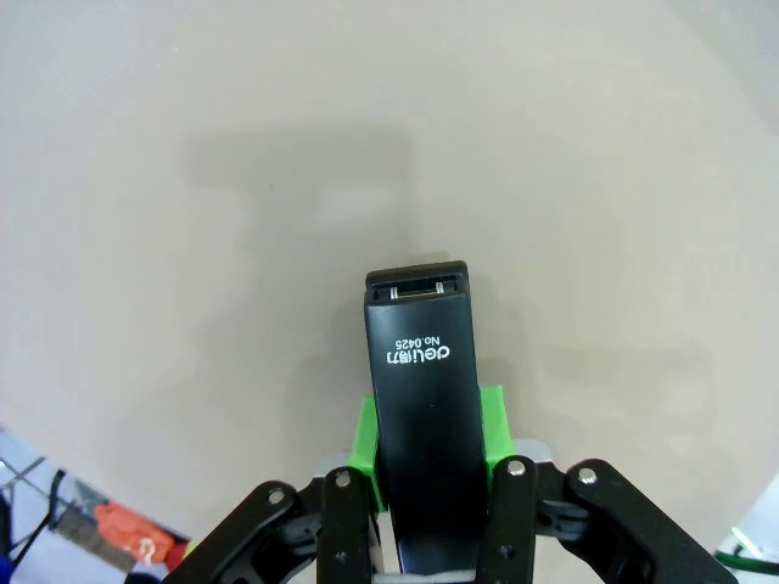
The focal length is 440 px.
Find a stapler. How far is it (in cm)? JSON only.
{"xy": [424, 415], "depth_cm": 11.1}
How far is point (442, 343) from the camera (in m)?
0.110
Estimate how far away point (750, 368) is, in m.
0.191
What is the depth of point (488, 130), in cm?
14.5
